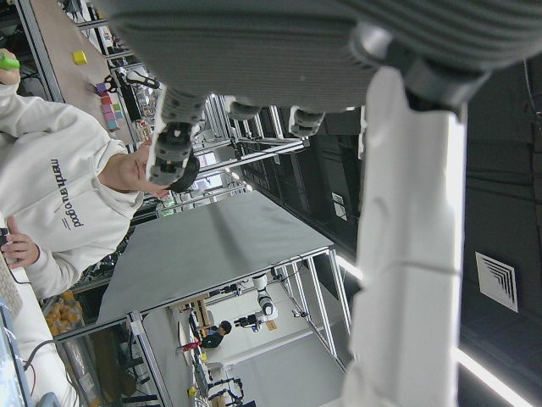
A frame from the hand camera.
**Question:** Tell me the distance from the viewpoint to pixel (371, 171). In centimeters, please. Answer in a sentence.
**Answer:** Pixel (371, 171) sits about 9 cm away.

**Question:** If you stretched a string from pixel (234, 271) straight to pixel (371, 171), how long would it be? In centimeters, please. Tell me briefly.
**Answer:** About 235 cm.

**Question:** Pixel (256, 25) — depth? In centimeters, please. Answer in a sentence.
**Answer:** It's about 8 cm away.

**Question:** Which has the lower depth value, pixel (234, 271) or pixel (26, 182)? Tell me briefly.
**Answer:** Looks like pixel (26, 182).

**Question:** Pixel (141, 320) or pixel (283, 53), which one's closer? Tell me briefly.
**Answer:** Pixel (283, 53).

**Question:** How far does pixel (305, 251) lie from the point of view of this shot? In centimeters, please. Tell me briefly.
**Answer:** 244 cm.

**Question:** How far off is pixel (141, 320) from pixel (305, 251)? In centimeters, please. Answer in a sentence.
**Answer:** I get 103 cm.

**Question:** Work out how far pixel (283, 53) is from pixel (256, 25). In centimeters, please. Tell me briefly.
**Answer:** About 1 cm, straight-line.

